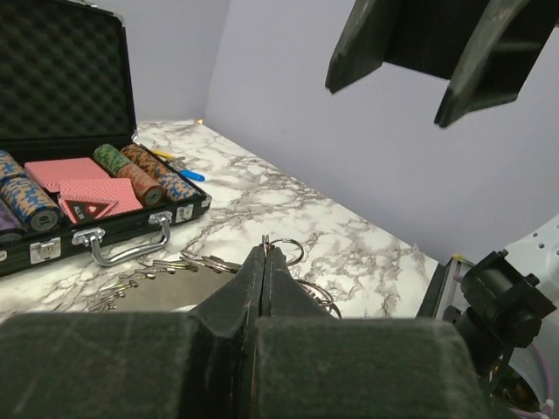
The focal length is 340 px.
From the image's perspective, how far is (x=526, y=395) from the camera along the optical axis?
0.445 meters

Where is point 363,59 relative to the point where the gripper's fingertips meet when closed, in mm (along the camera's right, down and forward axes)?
(43, -87, 1)

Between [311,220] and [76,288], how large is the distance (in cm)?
41.7

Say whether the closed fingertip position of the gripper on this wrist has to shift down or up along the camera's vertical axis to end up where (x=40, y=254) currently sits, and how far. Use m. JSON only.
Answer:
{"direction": "down", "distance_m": 0.023}

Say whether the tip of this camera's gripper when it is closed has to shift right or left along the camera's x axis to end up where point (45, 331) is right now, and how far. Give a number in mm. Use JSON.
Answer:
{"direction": "left", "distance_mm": 17}

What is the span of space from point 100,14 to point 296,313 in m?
0.645

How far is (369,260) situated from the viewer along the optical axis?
60.7 cm

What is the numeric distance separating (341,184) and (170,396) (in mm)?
798

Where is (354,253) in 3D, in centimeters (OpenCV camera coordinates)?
(12.9, 7.1, 61.1)

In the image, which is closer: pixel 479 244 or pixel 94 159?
pixel 94 159

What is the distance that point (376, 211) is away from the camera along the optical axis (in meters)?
0.787

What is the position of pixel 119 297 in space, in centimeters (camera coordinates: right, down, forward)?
(-17.6, 9.0, 36.7)

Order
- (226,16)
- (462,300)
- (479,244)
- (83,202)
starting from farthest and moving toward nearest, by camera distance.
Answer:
(226,16) > (479,244) > (462,300) > (83,202)

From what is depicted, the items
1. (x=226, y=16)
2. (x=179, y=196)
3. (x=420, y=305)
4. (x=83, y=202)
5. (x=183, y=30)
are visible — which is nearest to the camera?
(x=83, y=202)

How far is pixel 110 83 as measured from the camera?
22.73 inches

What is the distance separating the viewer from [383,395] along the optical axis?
29mm

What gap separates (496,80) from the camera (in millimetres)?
155

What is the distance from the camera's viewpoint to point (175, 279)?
415mm

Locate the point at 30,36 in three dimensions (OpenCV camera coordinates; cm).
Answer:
(-35.7, -25.1, 48.0)

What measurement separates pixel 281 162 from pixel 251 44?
0.299 meters

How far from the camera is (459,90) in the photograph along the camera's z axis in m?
0.113

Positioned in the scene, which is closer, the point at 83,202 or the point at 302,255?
the point at 83,202

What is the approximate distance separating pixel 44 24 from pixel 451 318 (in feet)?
2.461

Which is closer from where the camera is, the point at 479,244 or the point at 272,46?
the point at 479,244

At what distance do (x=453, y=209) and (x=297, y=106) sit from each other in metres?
0.420

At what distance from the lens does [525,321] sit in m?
0.372

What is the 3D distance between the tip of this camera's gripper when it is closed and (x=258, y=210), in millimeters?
479
